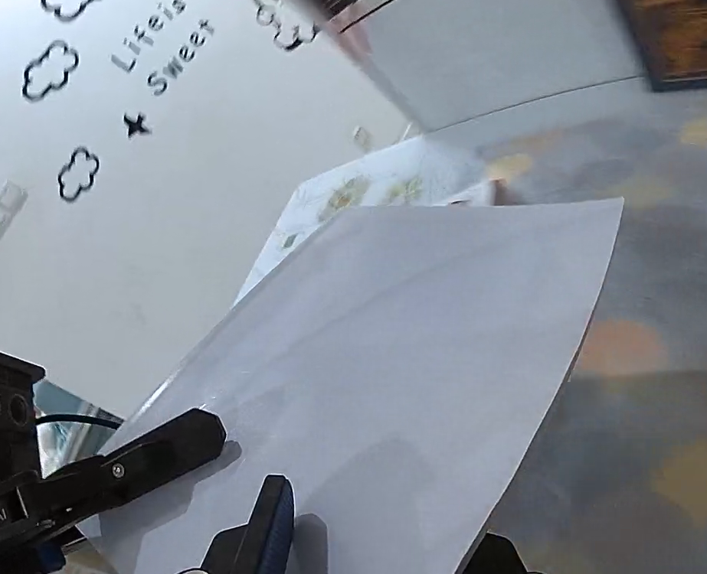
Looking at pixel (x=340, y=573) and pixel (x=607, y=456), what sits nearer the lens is pixel (x=340, y=573).
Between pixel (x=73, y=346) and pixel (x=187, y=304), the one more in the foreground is pixel (x=73, y=346).
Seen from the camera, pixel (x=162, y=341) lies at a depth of 1.4 meters.
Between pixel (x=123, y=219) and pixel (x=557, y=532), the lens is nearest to pixel (x=557, y=532).
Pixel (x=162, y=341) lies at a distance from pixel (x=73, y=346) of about 0.3 meters.
